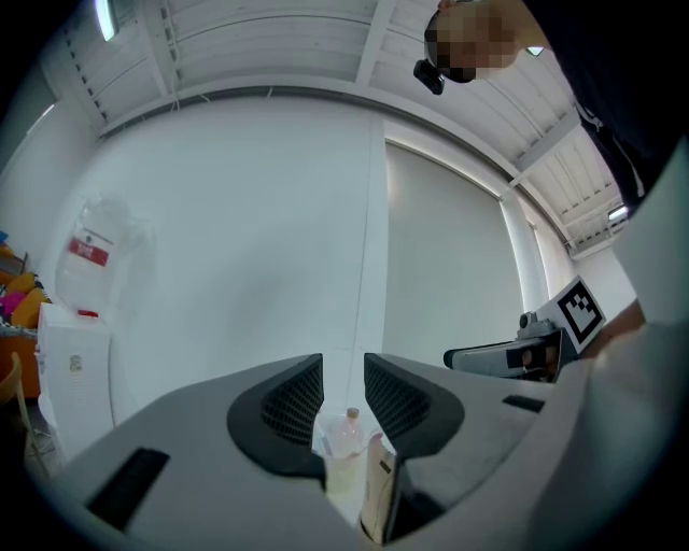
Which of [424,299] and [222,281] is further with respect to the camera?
[424,299]

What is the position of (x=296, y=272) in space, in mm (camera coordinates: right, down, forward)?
(-155, -7, 510)

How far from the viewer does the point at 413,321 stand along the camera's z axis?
755 millimetres

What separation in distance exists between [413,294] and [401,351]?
292 mm

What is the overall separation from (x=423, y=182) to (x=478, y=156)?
109.2cm

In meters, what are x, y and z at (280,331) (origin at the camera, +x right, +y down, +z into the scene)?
(-0.189, 0.168, 0.445)

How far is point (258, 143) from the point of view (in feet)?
2.225

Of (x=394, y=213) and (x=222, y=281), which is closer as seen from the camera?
(x=222, y=281)

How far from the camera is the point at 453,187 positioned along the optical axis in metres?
1.216

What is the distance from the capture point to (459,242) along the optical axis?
3.291 ft

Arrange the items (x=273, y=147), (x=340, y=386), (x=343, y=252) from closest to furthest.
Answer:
1. (x=340, y=386)
2. (x=343, y=252)
3. (x=273, y=147)

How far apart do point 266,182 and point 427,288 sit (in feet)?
3.104

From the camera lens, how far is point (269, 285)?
0.481 m

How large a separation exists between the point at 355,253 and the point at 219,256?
1.568ft

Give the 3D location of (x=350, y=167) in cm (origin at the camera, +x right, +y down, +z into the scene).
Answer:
(2.8, -53.4, 72.1)

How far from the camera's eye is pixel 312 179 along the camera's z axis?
2.128ft

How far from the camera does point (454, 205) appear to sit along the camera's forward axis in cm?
113.1

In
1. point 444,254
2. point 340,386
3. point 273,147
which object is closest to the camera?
point 340,386

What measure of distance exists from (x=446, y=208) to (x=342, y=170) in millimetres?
879

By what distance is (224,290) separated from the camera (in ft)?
1.462

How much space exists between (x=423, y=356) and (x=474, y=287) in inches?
23.98

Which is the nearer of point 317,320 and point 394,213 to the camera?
point 317,320

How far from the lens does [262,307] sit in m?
0.456
